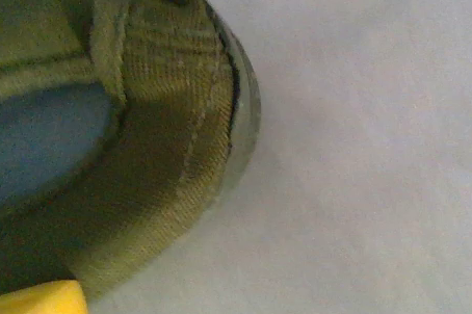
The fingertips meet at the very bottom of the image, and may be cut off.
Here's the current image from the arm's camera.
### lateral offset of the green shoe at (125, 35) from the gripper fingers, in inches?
1.5 in left

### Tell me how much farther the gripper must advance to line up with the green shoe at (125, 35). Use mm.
about 27 mm

